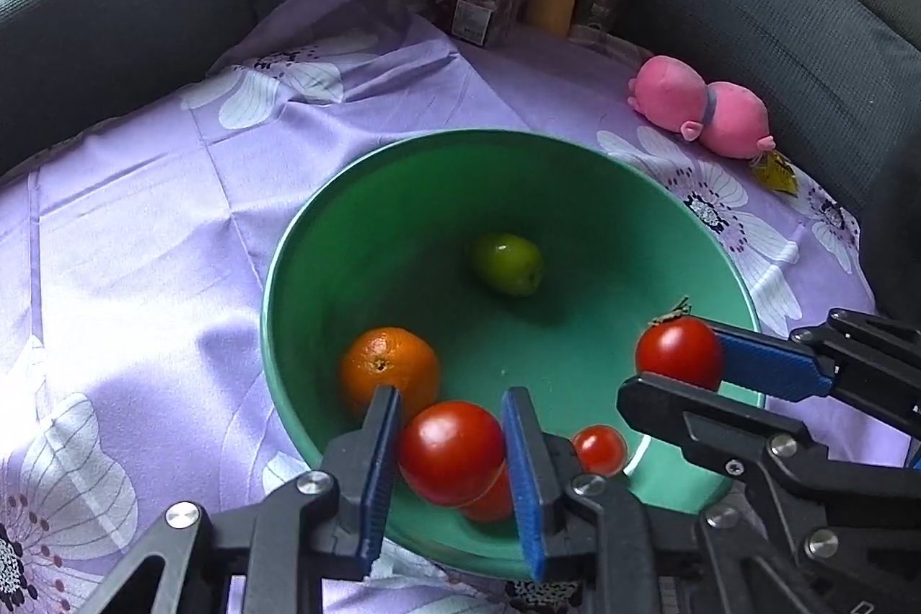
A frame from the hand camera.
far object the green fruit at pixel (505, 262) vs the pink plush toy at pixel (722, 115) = pink plush toy
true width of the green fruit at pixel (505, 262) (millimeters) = 41
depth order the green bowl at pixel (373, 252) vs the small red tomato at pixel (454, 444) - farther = green bowl
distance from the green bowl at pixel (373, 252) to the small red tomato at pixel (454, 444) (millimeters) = 134
